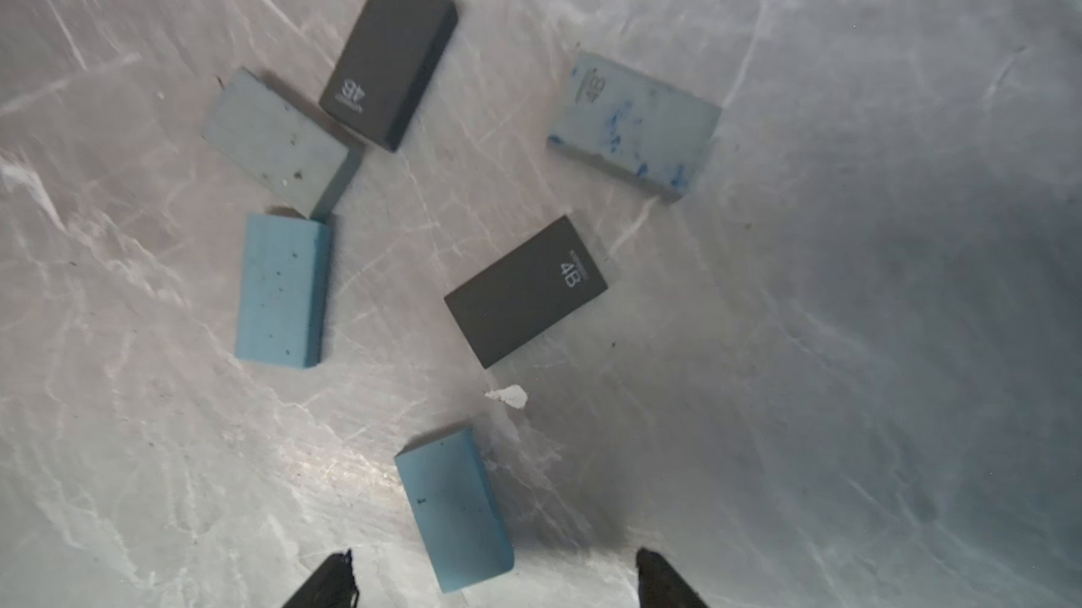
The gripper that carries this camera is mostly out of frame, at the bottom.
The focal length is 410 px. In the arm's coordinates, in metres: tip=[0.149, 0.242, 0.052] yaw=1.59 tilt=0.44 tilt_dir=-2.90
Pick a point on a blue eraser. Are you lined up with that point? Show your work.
Blue eraser: pixel (441, 467)
Going straight down, the gripper lands at: (509, 501)
Error right in the picture ≈ -0.022 m
Error up in the picture ≈ 0.012 m
Picture right, in the arm's axes = (cos(yaw), sin(yaw)) = (cos(1.59), sin(1.59)) = (-0.019, 1.000)
Picture up, in the arm's axes = (-sin(yaw), cos(yaw)) = (-1.000, -0.019)
Move = error right * picture right + error up * picture up = -0.022 * (-0.019, 1.000) + 0.012 * (-1.000, -0.019) = (-0.012, -0.022) m
New position = tip + move = (0.149, 0.242) + (-0.012, -0.022) = (0.137, 0.220) m
Length of the move = sqrt((-0.012)^2 + (-0.022)^2) = 0.025 m
Lined up (within 0.02 m)? 0.025 >= 0.02, so no
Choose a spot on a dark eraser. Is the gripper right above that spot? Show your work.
Dark eraser: pixel (545, 278)
Going straight down, the gripper lands at: (509, 501)
Error right in the picture ≈ 0.010 m
Error up in the picture ≈ 0.068 m
Picture right, in the arm's axes = (cos(yaw), sin(yaw)) = (cos(1.59), sin(1.59)) = (-0.019, 1.000)
Picture up, in the arm's axes = (-sin(yaw), cos(yaw)) = (-1.000, -0.019)
Move = error right * picture right + error up * picture up = 0.010 * (-0.019, 1.000) + 0.068 * (-1.000, -0.019) = (-0.068, 0.009) m
New position = tip + move = (0.149, 0.242) + (-0.068, 0.009) = (0.081, 0.251) m
Length of the move = sqrt((-0.068)^2 + 0.009^2) = 0.069 m
Lined up (within 0.02 m)? 0.069 >= 0.02, so no
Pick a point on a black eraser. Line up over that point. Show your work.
Black eraser: pixel (404, 26)
Going straight down, the gripper lands at: (509, 501)
Error right in the picture ≈ -0.032 m
Error up in the picture ≈ 0.139 m
Picture right, in the arm's axes = (cos(yaw), sin(yaw)) = (cos(1.59), sin(1.59)) = (-0.019, 1.000)
Picture up, in the arm's axes = (-sin(yaw), cos(yaw)) = (-1.000, -0.019)
Move = error right * picture right + error up * picture up = -0.032 * (-0.019, 1.000) + 0.139 * (-1.000, -0.019) = (-0.138, -0.035) m
New position = tip + move = (0.149, 0.242) + (-0.138, -0.035) = (0.011, 0.207) m
Length of the move = sqrt((-0.138)^2 + (-0.035)^2) = 0.142 m
Lined up to begin with (within 0.02 m)? 0.142 >= 0.02, so no
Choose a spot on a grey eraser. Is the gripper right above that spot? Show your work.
Grey eraser: pixel (630, 124)
Going straight down, the gripper lands at: (509, 501)
Error right in the picture ≈ 0.035 m
Error up in the picture ≈ 0.109 m
Picture right, in the arm's axes = (cos(yaw), sin(yaw)) = (cos(1.59), sin(1.59)) = (-0.019, 1.000)
Picture up, in the arm's axes = (-sin(yaw), cos(yaw)) = (-1.000, -0.019)
Move = error right * picture right + error up * picture up = 0.035 * (-0.019, 1.000) + 0.109 * (-1.000, -0.019) = (-0.110, 0.033) m
New position = tip + move = (0.149, 0.242) + (-0.110, 0.033) = (0.039, 0.275) m
Length of the move = sqrt((-0.110)^2 + 0.033^2) = 0.115 m
Lined up (within 0.02 m)? 0.115 >= 0.02, so no
